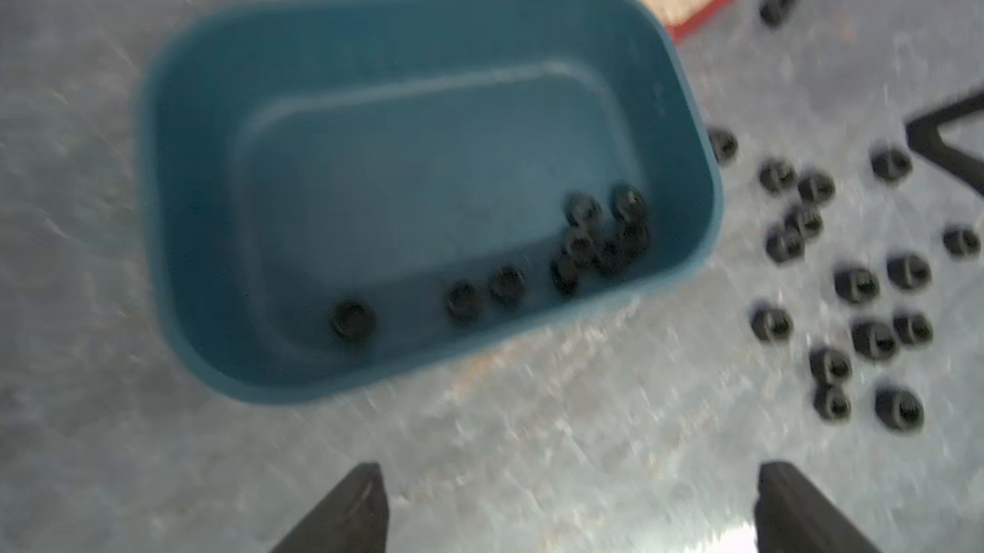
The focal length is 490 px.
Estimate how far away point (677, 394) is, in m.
0.279
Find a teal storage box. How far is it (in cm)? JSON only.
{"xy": [374, 137], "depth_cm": 27.3}
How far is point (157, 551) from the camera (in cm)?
20.4
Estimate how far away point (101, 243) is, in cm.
23.0
